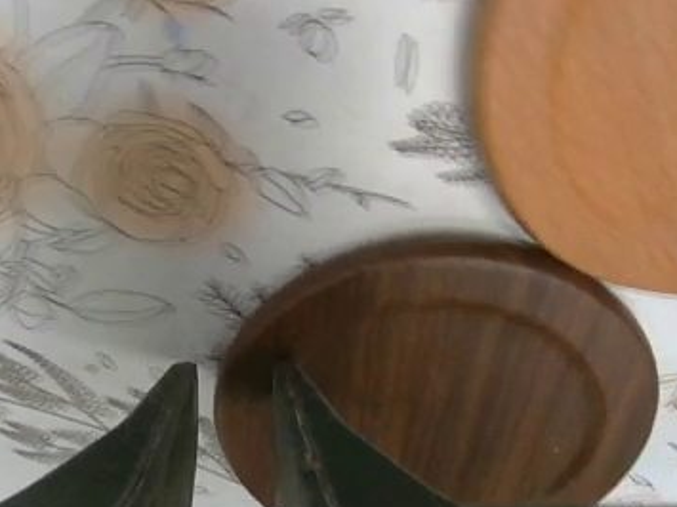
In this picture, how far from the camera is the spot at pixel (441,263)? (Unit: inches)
5.5 in
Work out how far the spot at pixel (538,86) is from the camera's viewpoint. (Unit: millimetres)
119 mm
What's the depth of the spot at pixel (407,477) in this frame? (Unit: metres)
0.089 m
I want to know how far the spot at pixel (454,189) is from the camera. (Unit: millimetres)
135 mm
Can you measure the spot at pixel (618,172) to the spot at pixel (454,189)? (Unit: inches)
1.0 in
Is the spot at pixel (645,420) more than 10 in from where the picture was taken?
no
